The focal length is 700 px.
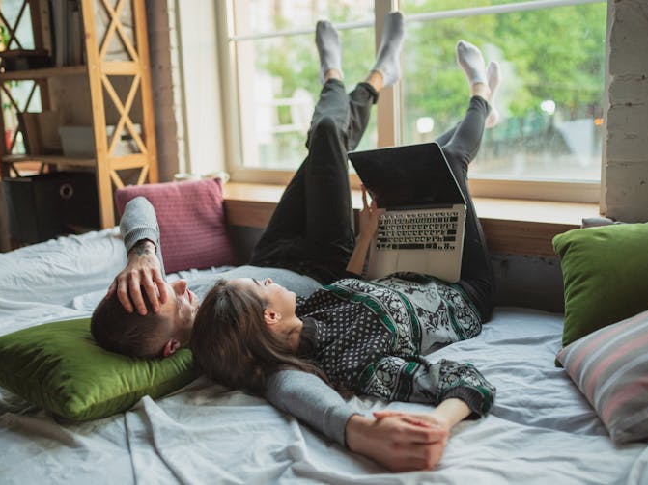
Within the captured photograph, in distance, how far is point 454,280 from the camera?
205 centimetres

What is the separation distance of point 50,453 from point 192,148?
195 centimetres

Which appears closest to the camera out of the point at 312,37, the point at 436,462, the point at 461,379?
the point at 436,462

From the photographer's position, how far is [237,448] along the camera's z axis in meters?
1.33

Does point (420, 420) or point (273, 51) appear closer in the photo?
point (420, 420)

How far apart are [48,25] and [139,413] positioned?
220 centimetres

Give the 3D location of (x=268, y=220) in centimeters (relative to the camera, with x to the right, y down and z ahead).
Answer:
(-21, -8, 267)

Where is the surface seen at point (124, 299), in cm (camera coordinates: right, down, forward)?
(-43, 12, 150)

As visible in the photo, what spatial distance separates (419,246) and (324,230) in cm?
34

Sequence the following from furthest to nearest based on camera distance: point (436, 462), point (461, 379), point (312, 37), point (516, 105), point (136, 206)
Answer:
point (312, 37), point (516, 105), point (136, 206), point (461, 379), point (436, 462)

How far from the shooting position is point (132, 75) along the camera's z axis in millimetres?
3038

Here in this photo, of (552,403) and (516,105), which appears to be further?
(516,105)

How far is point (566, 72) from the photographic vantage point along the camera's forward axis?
236 cm

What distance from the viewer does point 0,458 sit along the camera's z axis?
4.29ft

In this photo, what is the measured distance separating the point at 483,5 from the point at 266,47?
104 centimetres

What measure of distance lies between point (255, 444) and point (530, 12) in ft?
5.81

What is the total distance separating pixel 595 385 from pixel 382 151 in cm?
99

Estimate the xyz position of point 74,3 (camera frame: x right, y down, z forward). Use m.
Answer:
(-1.01, -0.97, 2.87)

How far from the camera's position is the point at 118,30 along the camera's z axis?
287cm

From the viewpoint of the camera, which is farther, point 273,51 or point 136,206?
point 273,51

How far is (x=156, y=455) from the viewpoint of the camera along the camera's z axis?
51.6 inches

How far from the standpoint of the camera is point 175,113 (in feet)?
9.94

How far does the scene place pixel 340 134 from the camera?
2285mm
